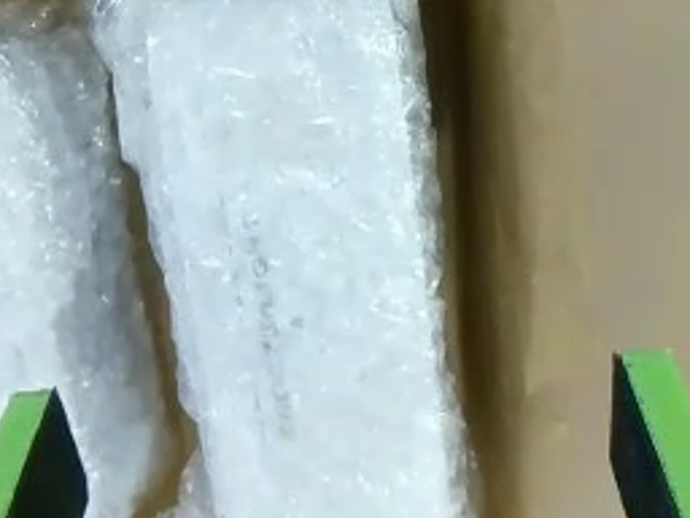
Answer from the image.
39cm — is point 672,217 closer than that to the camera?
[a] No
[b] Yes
b
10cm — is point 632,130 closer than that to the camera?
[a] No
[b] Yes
a
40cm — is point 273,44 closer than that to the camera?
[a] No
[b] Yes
b
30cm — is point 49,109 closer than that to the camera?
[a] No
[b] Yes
b
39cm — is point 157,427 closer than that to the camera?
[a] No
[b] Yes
b
